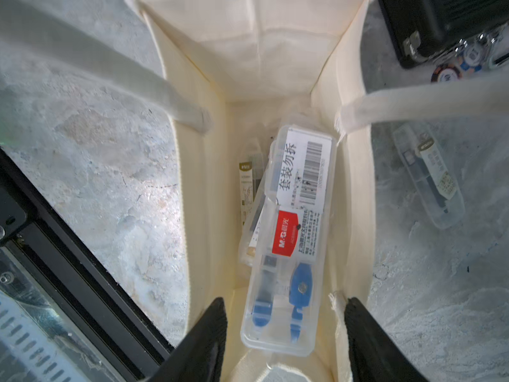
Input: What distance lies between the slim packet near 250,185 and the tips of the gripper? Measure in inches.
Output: 5.8 inches
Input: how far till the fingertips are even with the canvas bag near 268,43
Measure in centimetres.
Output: 9.5 centimetres
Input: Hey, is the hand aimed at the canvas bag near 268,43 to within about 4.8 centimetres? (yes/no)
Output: no
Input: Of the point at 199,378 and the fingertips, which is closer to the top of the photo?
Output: the fingertips
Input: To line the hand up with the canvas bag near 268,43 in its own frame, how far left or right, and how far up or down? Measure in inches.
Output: left 0.3 inches; up 4.1 inches
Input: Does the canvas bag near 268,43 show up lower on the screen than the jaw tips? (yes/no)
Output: no
